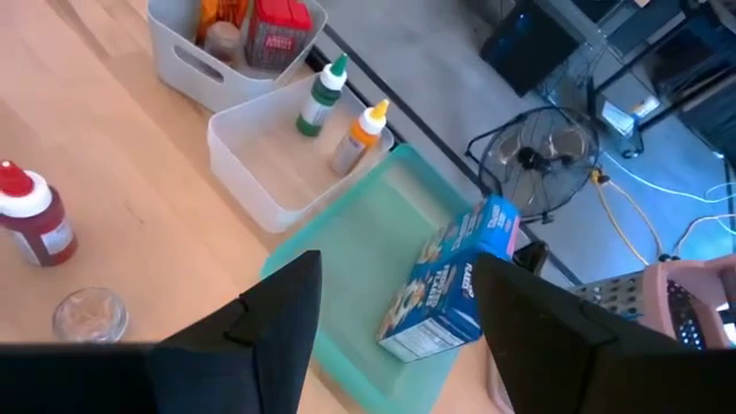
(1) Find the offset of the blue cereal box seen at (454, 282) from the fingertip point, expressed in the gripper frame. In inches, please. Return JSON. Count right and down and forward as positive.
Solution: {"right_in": 2.5, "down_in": 4.6, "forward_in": 7.0}
